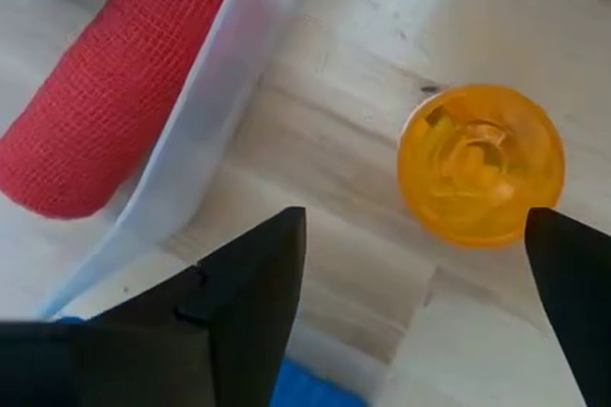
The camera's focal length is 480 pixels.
Expressed in the hand's own frame, the displacement to the cloth at 74,144 is 10.6 cm to the left, 0.3 cm up and 4.5 cm forward.
